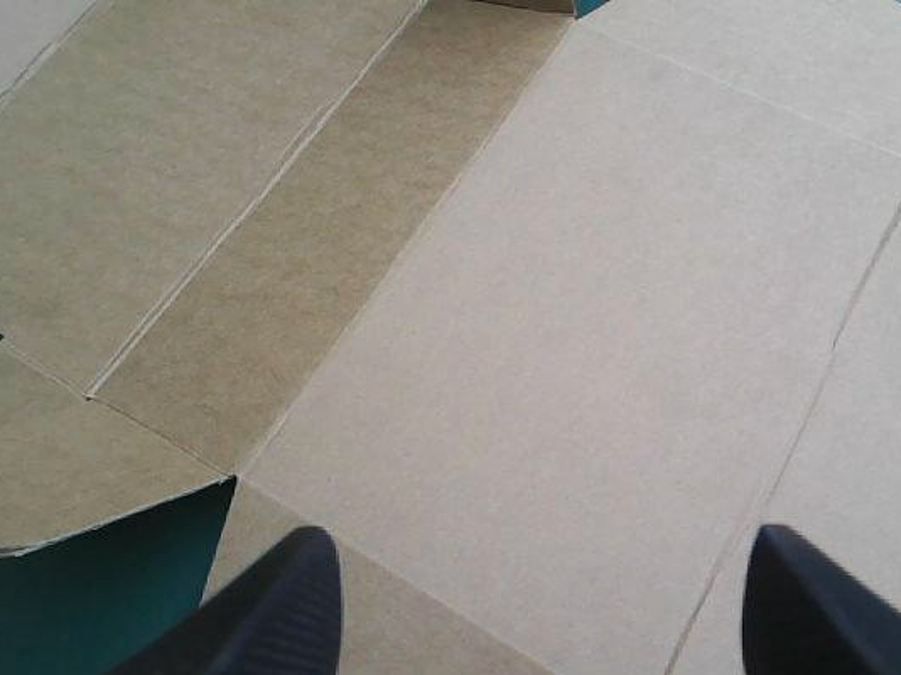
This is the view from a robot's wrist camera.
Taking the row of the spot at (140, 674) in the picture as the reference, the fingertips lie above it.
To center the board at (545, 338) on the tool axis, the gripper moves 0.6 cm right and 4.4 cm down.
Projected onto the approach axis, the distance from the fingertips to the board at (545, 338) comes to 24.2 cm.
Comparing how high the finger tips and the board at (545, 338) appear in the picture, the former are lower.
